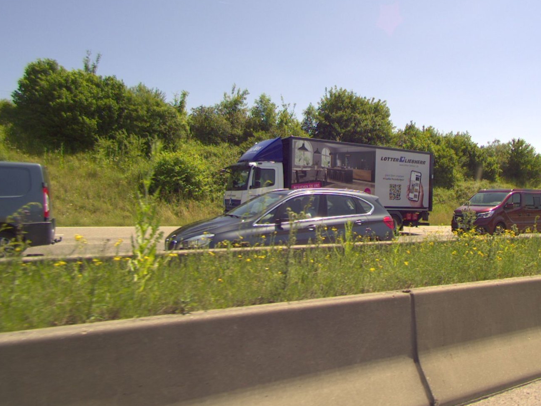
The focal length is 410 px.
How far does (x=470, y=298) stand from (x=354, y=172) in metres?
13.3

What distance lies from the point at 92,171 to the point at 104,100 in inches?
212

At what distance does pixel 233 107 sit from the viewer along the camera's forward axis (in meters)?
34.8

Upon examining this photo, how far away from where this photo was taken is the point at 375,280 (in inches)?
129

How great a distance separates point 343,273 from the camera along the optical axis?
3.55 m

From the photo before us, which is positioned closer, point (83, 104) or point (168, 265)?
point (168, 265)

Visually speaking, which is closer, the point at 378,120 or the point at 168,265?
the point at 168,265

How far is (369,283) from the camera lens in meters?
3.34

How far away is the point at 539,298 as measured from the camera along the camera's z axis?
3682 mm

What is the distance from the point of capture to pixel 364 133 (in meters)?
36.1

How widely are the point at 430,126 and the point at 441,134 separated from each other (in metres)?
2.70

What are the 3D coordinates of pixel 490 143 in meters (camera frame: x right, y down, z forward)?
(28.14, -7.37, 50.12)

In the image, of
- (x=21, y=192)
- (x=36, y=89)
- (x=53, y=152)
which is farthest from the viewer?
(x=36, y=89)

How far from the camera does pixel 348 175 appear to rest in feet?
53.1

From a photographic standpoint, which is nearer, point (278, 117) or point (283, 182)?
point (283, 182)

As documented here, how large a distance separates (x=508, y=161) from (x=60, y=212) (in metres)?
50.1

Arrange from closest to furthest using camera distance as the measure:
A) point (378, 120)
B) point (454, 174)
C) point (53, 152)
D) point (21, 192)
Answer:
point (21, 192)
point (53, 152)
point (378, 120)
point (454, 174)

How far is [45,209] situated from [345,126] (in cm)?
2916

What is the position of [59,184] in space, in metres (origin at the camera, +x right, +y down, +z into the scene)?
(-4.25, -0.37, 8.93)

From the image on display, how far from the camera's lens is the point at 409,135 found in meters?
41.0

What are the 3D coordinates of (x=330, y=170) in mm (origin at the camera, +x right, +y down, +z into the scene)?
(2366, -1213, 15868)

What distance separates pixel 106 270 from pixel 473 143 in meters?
46.0

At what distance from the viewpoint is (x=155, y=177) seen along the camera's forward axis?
26167 mm
